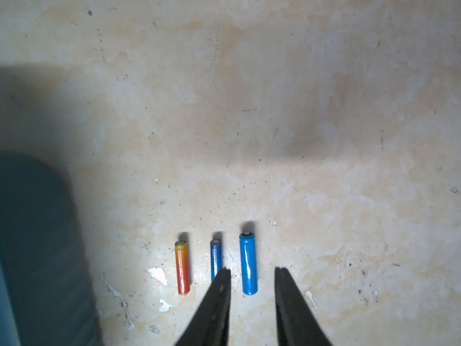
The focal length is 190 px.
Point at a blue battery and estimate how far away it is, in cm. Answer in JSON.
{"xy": [247, 243], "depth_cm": 16.5}
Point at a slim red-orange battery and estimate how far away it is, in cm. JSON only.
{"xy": [182, 256], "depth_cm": 16.6}
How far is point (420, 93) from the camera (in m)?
0.176
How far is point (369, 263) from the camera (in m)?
0.187
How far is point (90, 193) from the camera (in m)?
0.165
